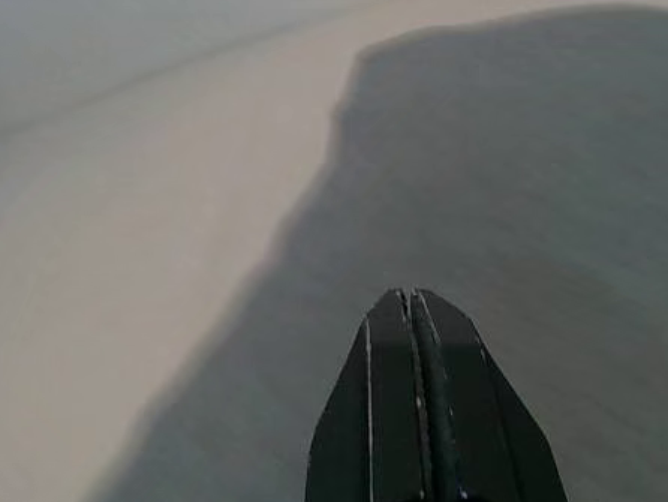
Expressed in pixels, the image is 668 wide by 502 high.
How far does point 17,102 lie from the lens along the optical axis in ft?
3.078

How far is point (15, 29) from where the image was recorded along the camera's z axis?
0.868 m

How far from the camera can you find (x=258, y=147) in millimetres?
543

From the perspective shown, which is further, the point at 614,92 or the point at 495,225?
the point at 614,92

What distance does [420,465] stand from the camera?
7.1 cm

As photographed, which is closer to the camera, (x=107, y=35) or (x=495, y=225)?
(x=495, y=225)

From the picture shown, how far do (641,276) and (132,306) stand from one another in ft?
1.039

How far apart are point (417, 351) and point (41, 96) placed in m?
0.987

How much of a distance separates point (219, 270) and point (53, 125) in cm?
61.0

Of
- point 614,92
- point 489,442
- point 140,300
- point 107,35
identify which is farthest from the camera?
point 107,35

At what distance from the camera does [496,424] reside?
73 mm

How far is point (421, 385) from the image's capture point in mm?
82

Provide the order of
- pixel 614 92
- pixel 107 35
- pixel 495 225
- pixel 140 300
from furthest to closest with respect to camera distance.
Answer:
1. pixel 107 35
2. pixel 140 300
3. pixel 614 92
4. pixel 495 225

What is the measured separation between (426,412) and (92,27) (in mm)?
923

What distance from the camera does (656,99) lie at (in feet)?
0.854

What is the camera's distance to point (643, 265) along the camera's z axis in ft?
0.623

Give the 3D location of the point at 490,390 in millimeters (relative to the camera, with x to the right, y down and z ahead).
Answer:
(20, 18, 78)

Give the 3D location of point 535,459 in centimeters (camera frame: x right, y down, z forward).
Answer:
(2.4, 2.5, 7.2)

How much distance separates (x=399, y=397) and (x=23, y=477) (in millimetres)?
299

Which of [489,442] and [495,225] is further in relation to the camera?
[495,225]

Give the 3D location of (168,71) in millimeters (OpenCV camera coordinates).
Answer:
(-242, -263, 892)

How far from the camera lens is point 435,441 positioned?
0.074 metres
